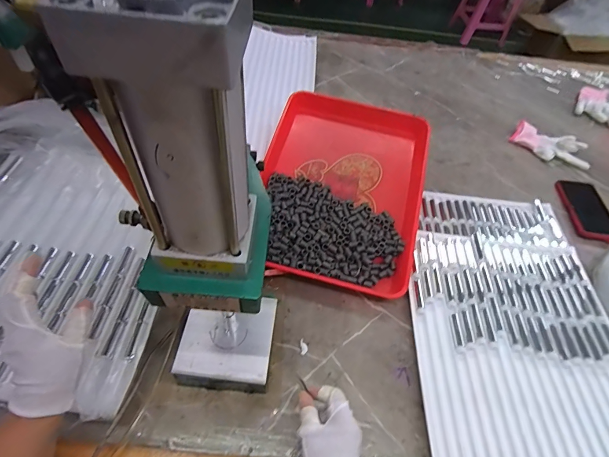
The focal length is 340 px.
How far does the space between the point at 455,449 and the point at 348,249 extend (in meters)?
0.315

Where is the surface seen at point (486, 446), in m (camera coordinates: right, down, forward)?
(0.232, 0.279, 0.436)

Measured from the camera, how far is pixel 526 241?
0.653 meters

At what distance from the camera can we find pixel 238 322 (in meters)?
0.471

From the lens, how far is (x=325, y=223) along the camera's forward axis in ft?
2.033

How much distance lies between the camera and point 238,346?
17.83 inches

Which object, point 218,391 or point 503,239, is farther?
point 503,239

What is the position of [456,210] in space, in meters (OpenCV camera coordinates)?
(0.306, -0.036, 0.703)

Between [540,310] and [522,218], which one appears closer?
[540,310]

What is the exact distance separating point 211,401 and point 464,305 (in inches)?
16.15

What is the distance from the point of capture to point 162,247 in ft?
0.843

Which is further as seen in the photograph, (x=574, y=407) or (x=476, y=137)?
(x=476, y=137)

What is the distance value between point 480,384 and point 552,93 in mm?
1006

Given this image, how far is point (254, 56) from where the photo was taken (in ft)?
2.890

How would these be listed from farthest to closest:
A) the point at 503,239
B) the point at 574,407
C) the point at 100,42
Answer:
1. the point at 503,239
2. the point at 574,407
3. the point at 100,42

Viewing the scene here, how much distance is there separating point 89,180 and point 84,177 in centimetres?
1.1

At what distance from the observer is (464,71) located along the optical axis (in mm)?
1091

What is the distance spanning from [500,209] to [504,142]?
274 mm

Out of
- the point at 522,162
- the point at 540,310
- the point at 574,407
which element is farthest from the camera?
the point at 522,162

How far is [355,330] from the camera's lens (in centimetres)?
53.6

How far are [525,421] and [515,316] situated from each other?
0.155 m

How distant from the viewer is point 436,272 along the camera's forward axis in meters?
0.586

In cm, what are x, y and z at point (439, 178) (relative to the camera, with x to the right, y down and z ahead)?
(30.7, -11.4, 79.1)
